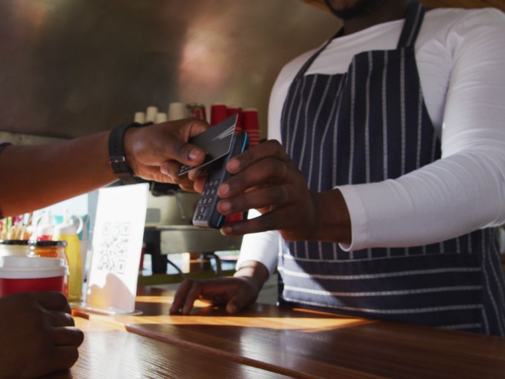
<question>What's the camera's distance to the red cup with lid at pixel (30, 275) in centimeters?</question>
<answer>73.4 centimeters.</answer>
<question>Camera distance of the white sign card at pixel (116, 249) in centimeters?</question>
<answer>90.8 centimeters.</answer>
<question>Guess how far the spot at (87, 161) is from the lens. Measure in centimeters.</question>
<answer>90.6 centimeters.</answer>
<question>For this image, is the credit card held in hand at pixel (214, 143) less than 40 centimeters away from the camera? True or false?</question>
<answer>False.</answer>
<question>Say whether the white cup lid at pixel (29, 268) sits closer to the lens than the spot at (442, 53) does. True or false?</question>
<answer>True.</answer>
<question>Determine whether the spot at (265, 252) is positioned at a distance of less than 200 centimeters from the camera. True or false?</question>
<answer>True.</answer>
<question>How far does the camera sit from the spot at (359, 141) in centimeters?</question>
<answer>96.6 centimeters.</answer>
